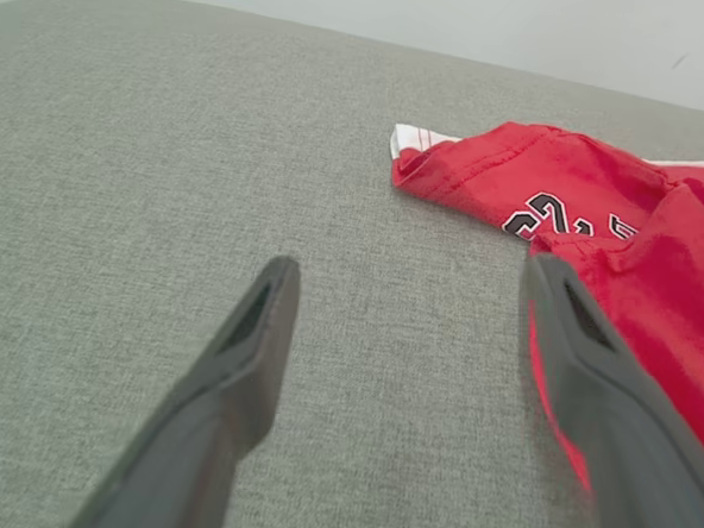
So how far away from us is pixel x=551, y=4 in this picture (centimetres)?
Roughly 55.0 centimetres from the viewpoint.
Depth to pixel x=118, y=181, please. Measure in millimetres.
I'd estimate 244 millimetres.
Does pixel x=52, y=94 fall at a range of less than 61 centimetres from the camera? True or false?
True.
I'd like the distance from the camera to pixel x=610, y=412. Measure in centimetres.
I'd say 7.2 centimetres.
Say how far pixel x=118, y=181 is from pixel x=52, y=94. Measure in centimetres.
It's about 8.9 centimetres.
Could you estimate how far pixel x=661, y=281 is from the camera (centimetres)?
Looks like 20.7 centimetres.
